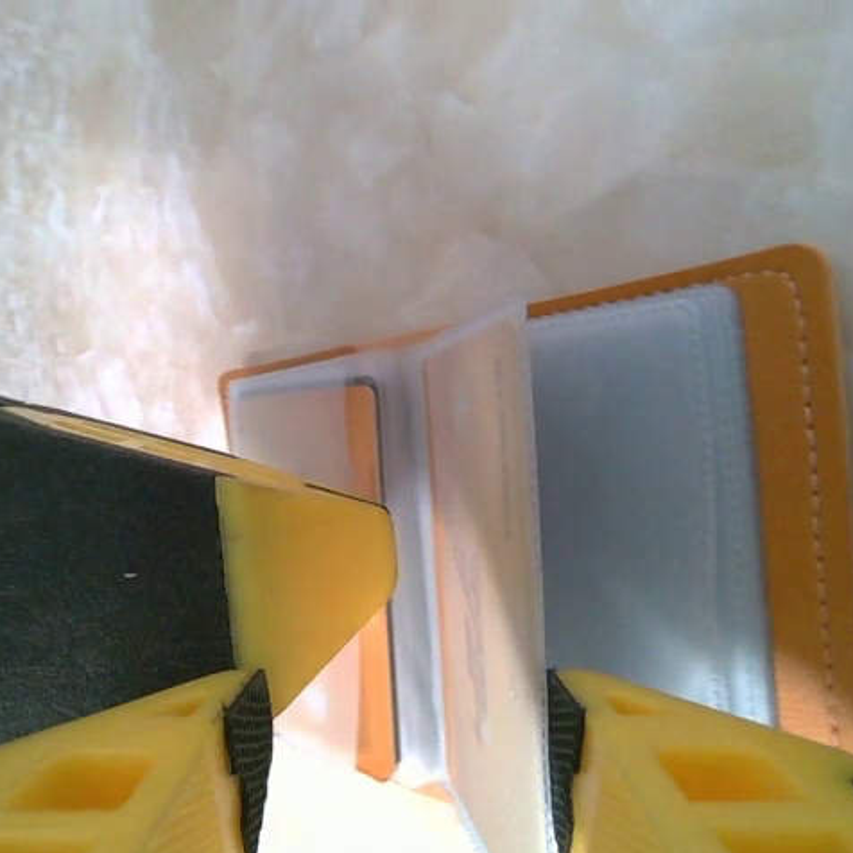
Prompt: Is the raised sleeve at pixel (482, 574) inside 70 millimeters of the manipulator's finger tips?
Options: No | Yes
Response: Yes

